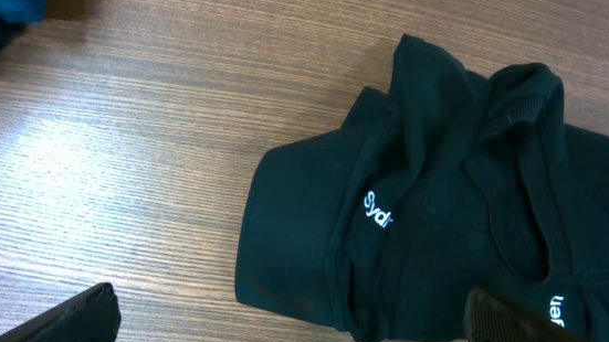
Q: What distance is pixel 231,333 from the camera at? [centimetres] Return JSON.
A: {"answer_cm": 22.2}
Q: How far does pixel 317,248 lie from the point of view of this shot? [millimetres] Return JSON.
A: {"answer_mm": 211}
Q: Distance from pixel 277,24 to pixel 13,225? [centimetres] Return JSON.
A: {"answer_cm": 21.8}
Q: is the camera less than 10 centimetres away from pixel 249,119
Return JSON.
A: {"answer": false}
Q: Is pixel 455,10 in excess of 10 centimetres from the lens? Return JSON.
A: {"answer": true}
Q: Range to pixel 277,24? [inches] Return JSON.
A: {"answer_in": 10.4}
